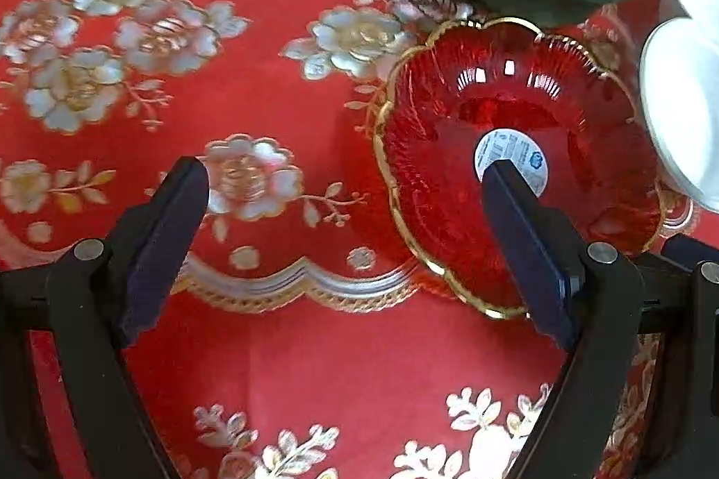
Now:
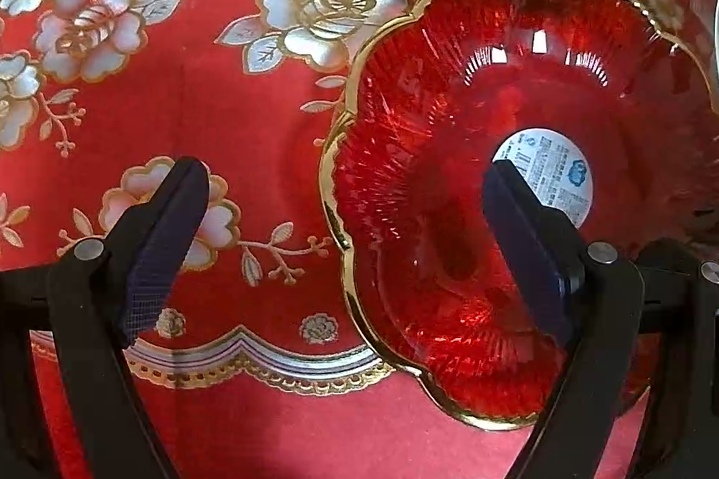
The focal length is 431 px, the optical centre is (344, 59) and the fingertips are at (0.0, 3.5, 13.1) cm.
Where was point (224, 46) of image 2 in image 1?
[285, 58]
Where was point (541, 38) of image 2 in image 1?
[511, 66]
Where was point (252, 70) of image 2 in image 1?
[308, 77]
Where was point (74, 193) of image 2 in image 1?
[160, 160]
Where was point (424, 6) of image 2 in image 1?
[434, 40]
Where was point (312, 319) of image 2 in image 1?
[357, 251]
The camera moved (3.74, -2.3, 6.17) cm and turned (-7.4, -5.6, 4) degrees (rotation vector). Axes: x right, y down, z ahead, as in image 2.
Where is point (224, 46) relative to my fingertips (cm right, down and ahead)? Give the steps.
Match in image 1: (285, 58)
Lens distortion: small
With the camera's turn undone = (285, 58) rotated by (7.4, 5.6, -4) degrees = (325, 5)
Shift in x = 325 - 224 = 101 px
Pixels from centre = 325 - 344 = -19 px
Depth = (focal length * move right - pixels from centre * move ahead) / shift = (431 * 3.74 - (-19) * 6.17) / 101 = (1611.94 - (-117.23)) / 101 = 1729.17 / 101 = 17.1 cm
Right of the camera: about -4.9 cm
Down from the camera: about -0.6 cm
Offset = (right, down, depth) - fingertips = (-4.9, -0.6, 17.1) - (0.0, 3.5, 13.1) = (-4.9, -4.1, 4.0) cm
Between the fingers? no
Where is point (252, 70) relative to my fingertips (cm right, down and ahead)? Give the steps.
Match in image 1: (308, 77)
Lens distortion: small
With the camera's turn undone = (308, 77) rotated by (7.4, 5.6, -4) degrees = (350, 22)
Shift in x = 350 - 252 = 98 px
Pixels from centre = 350 - 344 = 6 px
Depth = (focal length * move right - pixels from centre * move ahead) / shift = (431 * 3.74 - 6 * 6.17) / 98 = (1611.94 - 37.02) / 98 = 1574.92 / 98 = 16.1 cm
Right of the camera = (x - centre x) * depth / focal length = (252 - 344) * 16.1 / 431 = -3.4 cm
Down from the camera = (y - centre y) * depth / focal length = (70 - 59) * 16.1 / 431 = 0.4 cm
Offset = (right, down, depth) - fingertips = (-3.4, 0.4, 16.1) - (0.0, 3.5, 13.1) = (-3.4, -3.1, 3.0) cm
Between the fingers? no
